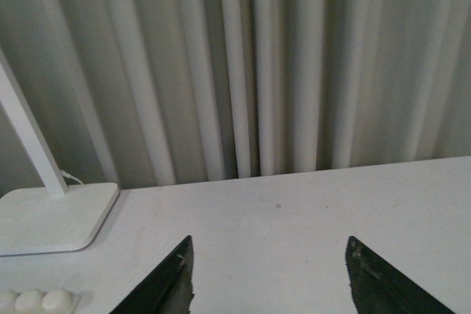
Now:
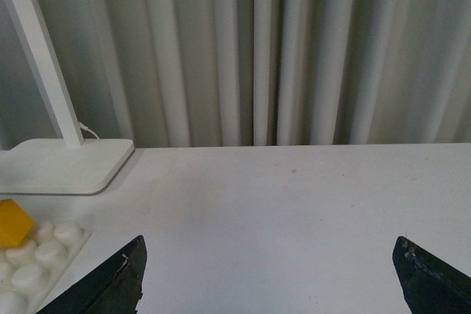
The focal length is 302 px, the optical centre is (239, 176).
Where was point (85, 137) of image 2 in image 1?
[68, 184]
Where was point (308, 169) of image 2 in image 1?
[292, 202]
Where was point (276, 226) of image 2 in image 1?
[263, 273]
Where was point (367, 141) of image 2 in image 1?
[349, 163]
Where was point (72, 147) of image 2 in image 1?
[56, 196]
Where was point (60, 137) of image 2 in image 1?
[44, 185]
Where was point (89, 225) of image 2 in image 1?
[78, 287]
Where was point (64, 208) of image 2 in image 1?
[52, 269]
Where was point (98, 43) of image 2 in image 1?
[74, 91]
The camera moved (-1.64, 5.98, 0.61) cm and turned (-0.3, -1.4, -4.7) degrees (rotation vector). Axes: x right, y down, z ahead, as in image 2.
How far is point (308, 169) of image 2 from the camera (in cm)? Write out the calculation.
Same point in image 1: (292, 202)
Lens distortion: small
Without the rotation = (292, 202) rotated by (0.3, 1.4, 4.7) degrees = (297, 205)
Shift in y = 205 - 169 = 36 px
Pixels from centre = 205 - 176 = 29 px
Depth = (focal length * move down - pixels from centre * move ahead) / shift = (302 * 5.98 - 29 * 0.61) / 36 = (1805.96 - 17.69) / 36 = 1788.27 / 36 = 49.7 cm
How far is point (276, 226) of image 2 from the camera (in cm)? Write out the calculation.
Same point in image 1: (263, 273)
Lens distortion: small
Without the rotation = (263, 273) rotated by (0.3, 1.4, 4.7) degrees = (262, 273)
Shift in y = 273 - 226 = 47 px
Pixels from centre = 273 - 176 = 97 px
Depth = (focal length * move down - pixels from centre * move ahead) / shift = (302 * 5.98 - 97 * 0.61) / 47 = (1805.96 - 59.17) / 47 = 1746.79 / 47 = 37.2 cm
